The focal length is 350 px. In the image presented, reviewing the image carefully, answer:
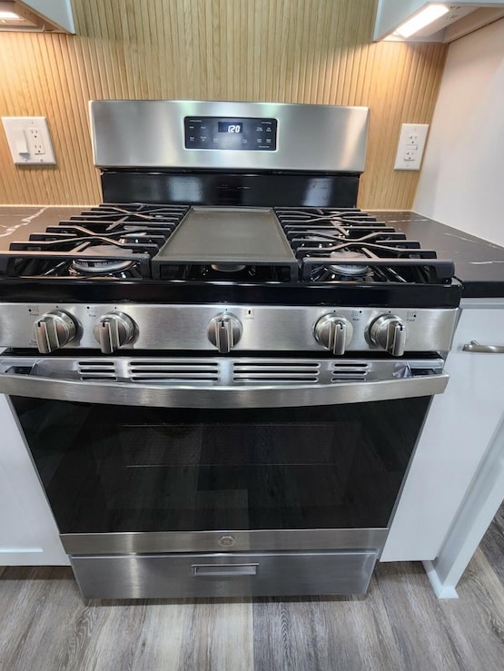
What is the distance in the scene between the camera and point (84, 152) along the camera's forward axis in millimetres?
1039

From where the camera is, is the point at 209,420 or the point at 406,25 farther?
the point at 406,25

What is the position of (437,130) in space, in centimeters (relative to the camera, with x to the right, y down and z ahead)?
(56, -62, 104)

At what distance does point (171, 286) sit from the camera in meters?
0.55

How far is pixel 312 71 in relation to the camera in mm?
982

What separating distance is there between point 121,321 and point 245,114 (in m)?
0.73

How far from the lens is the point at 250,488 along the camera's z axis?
758 mm

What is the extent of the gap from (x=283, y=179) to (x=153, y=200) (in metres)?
0.39

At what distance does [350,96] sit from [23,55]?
929 millimetres

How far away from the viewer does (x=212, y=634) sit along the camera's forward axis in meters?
0.93

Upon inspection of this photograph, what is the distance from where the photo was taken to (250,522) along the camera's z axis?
810mm

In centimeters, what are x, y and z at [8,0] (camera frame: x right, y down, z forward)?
(-53, -73, 72)

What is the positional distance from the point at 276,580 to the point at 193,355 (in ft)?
2.23

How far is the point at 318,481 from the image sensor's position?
0.75m

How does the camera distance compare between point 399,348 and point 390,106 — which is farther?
point 390,106

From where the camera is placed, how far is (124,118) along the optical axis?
0.93 m

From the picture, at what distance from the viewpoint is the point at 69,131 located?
1009mm

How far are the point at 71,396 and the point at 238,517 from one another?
1.50 feet

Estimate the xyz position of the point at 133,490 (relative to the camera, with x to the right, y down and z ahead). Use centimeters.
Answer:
(-25, 32, 75)

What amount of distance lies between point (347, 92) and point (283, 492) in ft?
3.63

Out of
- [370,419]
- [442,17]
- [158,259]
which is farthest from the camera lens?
[442,17]

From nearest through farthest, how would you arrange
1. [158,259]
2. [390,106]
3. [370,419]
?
1. [158,259]
2. [370,419]
3. [390,106]
